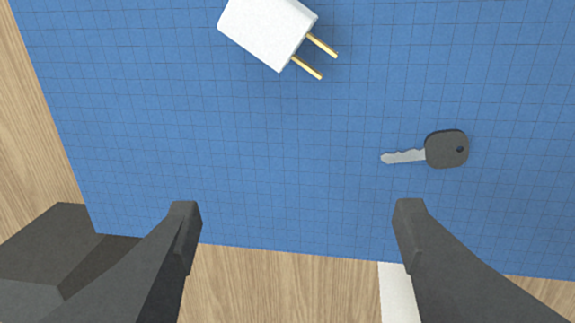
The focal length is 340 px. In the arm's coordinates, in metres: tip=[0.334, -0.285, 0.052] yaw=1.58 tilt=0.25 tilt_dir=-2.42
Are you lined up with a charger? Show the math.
Charger: at (271, 30)
Going straight down, the gripper lands at: (322, 111)
Gap right in the picture: about -0.022 m
Gap up in the picture: about 0.046 m
Picture right, in the arm's axes = (cos(yaw), sin(yaw)) = (cos(1.58), sin(1.58)) = (-0.009, 1.000)
Picture up, in the arm's axes = (-sin(yaw), cos(yaw)) = (-1.000, -0.009)
Move = gap right * picture right + gap up * picture up = -0.022 * (-0.009, 1.000) + 0.046 * (-1.000, -0.009) = (-0.046, -0.022) m
Goal = tip + move = (0.334, -0.285) + (-0.046, -0.022) = (0.288, -0.307) m
Distance to move = sqrt((-0.046)^2 + (-0.022)^2) = 0.051 m
Lined up (within 0.02 m)? 0.051 >= 0.02, so no
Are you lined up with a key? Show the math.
Key: at (435, 150)
Going straight down, the gripper lands at: (322, 111)
Gap right in the picture: about 0.063 m
Gap up in the picture: about -0.019 m
Picture right, in the arm's axes = (cos(yaw), sin(yaw)) = (cos(1.58), sin(1.58)) = (-0.009, 1.000)
Picture up, in the arm's axes = (-sin(yaw), cos(yaw)) = (-1.000, -0.009)
Move = gap right * picture right + gap up * picture up = 0.063 * (-0.009, 1.000) + (-0.019) * (-1.000, -0.009) = (0.018, 0.063) m
Goal = tip + move = (0.334, -0.285) + (0.018, 0.063) = (0.352, -0.222) m
Distance to move = sqrt(0.018^2 + 0.063^2) = 0.066 m
Lined up (within 0.02 m)? 0.066 >= 0.02, so no
